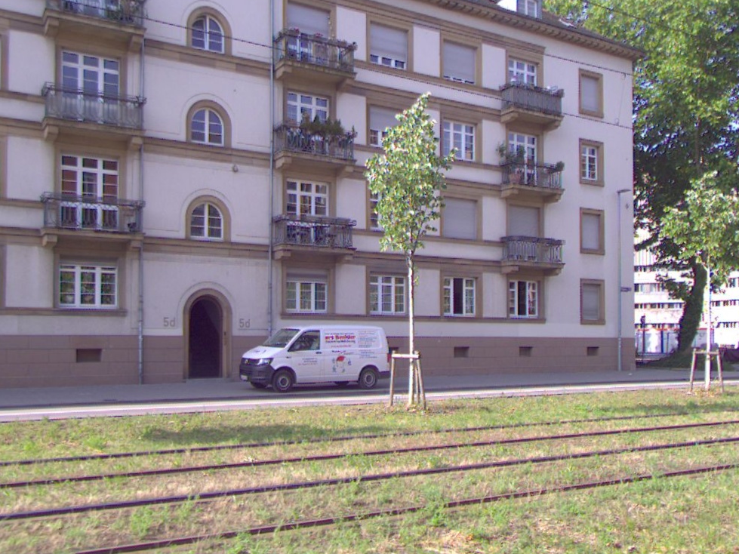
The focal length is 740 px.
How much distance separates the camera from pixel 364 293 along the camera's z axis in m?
28.8

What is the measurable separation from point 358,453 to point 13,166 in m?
17.6

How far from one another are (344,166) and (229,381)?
29.9ft

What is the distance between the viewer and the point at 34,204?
22.4 meters

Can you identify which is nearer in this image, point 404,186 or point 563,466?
point 563,466

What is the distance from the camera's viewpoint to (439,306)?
3090 cm

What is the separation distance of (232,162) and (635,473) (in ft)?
66.9

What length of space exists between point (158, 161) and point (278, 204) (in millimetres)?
4519

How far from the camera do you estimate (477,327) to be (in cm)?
3175

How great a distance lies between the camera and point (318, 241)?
88.2 ft

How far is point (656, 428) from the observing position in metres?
12.5

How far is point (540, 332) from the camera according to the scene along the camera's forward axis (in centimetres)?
3372

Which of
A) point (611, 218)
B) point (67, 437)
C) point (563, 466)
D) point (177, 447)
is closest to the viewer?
point (563, 466)

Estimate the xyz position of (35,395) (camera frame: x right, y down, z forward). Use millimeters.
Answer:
(-8520, 2890, 18399)

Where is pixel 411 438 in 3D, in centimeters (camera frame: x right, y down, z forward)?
(61, 230, 1090)

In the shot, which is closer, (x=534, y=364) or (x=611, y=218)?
(x=534, y=364)

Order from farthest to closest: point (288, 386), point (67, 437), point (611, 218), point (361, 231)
1. point (611, 218)
2. point (361, 231)
3. point (288, 386)
4. point (67, 437)

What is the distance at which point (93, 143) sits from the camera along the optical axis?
23.6 m

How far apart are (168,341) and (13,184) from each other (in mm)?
6666

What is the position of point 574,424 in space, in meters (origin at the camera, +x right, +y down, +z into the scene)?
(3.50, 2.43, 12.78)

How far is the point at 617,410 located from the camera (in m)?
14.7

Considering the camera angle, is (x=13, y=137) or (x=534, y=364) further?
(x=534, y=364)

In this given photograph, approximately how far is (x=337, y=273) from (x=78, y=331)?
9671 millimetres
